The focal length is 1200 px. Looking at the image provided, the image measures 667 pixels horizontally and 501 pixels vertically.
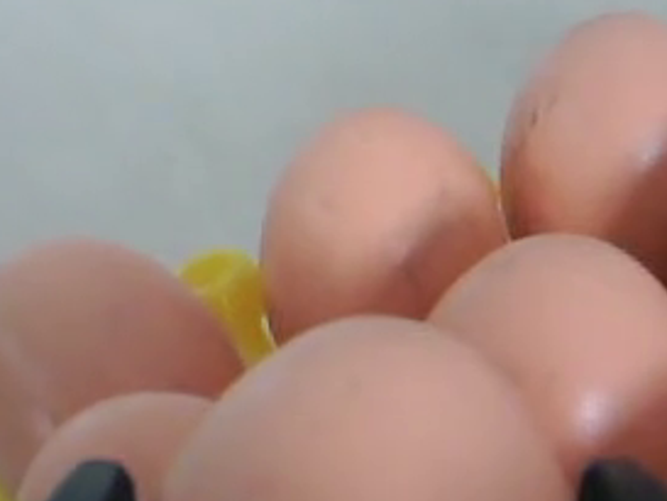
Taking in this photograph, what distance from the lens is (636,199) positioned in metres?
0.220

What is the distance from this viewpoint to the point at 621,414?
165mm

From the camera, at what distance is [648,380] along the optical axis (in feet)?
0.552

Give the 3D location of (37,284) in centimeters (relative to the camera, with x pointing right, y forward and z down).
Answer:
(-4.9, 20.2, 0.6)

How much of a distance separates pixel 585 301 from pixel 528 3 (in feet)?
0.823

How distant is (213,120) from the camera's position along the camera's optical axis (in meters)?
0.373

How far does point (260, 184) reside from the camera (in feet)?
1.105

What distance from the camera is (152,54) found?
1.388 feet

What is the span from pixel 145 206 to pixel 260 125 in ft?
0.160

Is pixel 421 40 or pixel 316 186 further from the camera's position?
pixel 421 40

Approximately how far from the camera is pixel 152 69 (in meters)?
0.414

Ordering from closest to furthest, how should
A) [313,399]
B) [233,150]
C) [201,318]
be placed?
1. [313,399]
2. [201,318]
3. [233,150]

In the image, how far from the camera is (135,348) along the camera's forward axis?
0.191 meters

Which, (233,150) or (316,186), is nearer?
(316,186)

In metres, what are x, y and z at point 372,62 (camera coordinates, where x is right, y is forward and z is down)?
(0.013, 0.388, -0.061)

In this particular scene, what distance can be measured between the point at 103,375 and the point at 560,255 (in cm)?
7.2

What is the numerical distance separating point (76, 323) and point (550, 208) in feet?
0.293

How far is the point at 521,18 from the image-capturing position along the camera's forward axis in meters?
0.394

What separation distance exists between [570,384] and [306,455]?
7.2 cm

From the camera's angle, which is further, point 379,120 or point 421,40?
point 421,40

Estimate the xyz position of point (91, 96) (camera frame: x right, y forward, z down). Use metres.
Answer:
(-0.081, 0.404, -0.052)

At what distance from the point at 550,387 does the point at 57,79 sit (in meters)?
0.296

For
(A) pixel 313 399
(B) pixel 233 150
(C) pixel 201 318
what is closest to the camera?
(A) pixel 313 399
